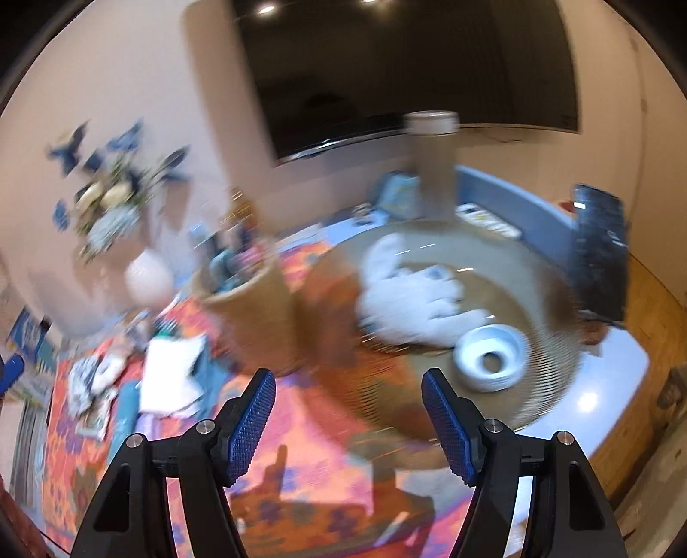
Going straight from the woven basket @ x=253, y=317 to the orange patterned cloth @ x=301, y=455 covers 13 cm.
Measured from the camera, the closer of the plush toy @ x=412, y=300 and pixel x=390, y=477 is pixel x=390, y=477.
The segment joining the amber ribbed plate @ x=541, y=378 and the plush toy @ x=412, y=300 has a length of 15 cm.
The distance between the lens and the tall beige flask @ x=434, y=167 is 34 cm.
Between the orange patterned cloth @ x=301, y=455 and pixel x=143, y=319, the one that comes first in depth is the orange patterned cloth @ x=301, y=455.
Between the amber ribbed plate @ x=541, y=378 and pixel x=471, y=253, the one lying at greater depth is pixel x=471, y=253.
